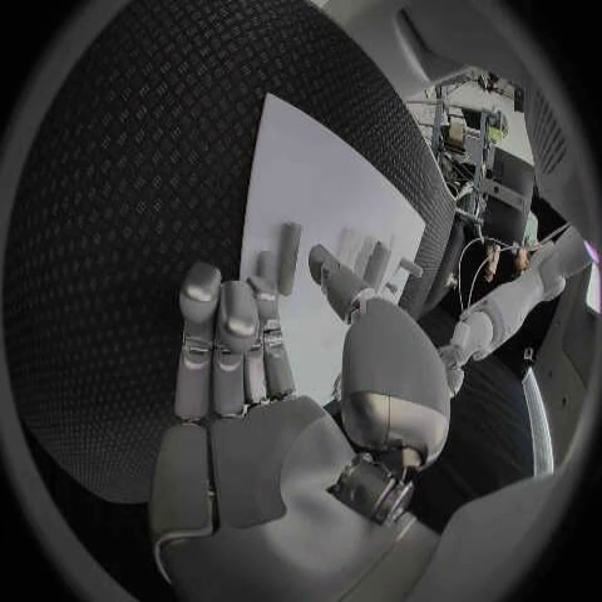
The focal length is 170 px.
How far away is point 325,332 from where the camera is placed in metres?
0.237

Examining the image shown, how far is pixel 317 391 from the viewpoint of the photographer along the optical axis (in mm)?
315

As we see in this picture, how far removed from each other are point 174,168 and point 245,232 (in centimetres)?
6.5

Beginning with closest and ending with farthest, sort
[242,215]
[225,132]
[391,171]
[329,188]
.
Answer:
[225,132]
[242,215]
[329,188]
[391,171]

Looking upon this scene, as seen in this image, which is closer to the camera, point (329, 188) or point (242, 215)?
point (242, 215)

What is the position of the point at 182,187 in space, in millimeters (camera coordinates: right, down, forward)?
(-78, -62, 90)

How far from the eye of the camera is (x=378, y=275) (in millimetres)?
199

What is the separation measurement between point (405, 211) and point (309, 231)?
209mm

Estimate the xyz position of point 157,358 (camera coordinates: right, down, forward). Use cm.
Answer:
(-13.1, 4.3, 12.3)

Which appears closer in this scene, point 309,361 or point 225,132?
point 225,132

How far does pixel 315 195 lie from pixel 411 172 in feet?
0.706

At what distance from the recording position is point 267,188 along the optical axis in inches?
4.66

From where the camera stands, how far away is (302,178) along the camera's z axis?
0.130 metres

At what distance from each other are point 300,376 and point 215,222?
20.7 centimetres

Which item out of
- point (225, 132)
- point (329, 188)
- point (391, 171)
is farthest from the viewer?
point (391, 171)

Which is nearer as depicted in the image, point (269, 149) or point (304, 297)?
point (269, 149)

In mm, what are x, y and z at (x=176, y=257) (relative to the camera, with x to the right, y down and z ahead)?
(-90, -26, 105)

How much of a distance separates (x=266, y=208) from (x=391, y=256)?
0.771ft

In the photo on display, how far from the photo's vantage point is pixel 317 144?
0.123 m

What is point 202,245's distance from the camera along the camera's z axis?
0.113 metres

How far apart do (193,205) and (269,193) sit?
0.187 feet

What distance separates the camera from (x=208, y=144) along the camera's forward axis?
87 mm

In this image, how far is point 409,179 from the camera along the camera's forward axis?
0.217 meters
